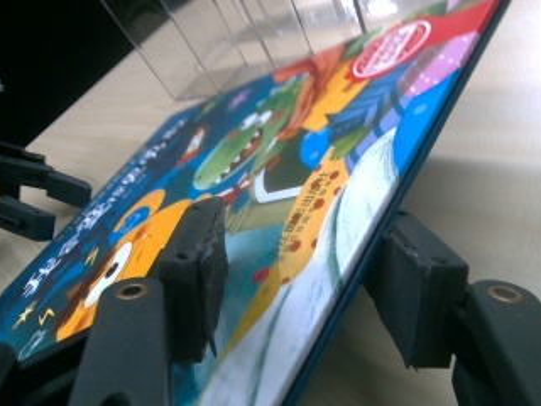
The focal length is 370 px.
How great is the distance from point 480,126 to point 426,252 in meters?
0.14

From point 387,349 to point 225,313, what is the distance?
0.247 feet

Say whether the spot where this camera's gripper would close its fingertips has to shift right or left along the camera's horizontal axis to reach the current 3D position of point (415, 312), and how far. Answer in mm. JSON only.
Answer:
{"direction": "right", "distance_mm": 23}

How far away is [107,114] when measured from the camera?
0.48 metres

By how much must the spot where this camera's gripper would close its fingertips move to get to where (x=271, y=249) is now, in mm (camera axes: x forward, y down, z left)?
(-16, 6, 6)

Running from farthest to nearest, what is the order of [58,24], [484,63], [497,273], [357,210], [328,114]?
[58,24] → [484,63] → [328,114] → [497,273] → [357,210]

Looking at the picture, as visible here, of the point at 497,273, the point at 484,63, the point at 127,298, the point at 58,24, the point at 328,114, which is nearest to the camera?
the point at 127,298

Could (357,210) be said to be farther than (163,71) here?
No

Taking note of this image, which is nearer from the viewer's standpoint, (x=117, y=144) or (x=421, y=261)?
(x=421, y=261)

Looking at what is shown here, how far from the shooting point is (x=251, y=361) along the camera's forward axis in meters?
0.08

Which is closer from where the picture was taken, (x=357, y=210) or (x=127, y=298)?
(x=127, y=298)

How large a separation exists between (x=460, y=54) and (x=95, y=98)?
56.5 cm

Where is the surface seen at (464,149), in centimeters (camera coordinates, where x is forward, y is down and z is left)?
(18.0, -2.6, -9.4)

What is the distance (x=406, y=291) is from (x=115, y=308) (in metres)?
0.06

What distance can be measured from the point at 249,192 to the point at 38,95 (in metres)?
1.39

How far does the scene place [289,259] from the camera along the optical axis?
90 mm

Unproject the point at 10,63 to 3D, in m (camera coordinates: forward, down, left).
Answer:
(1.161, -0.452, 0.842)

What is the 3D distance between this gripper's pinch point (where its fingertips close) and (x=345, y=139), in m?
0.04

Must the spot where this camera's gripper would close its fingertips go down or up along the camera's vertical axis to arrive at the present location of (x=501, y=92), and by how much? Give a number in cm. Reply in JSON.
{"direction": "up", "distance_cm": 6.4}

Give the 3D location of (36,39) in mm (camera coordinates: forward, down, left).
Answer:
(1198, -545, 782)

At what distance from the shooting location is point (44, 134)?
554mm

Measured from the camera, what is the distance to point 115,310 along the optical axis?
0.06 meters

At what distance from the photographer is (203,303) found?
0.08 meters

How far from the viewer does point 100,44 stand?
135.2 centimetres

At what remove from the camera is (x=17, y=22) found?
1154 millimetres

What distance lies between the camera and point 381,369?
0.431ft

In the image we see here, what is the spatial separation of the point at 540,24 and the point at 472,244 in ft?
0.52
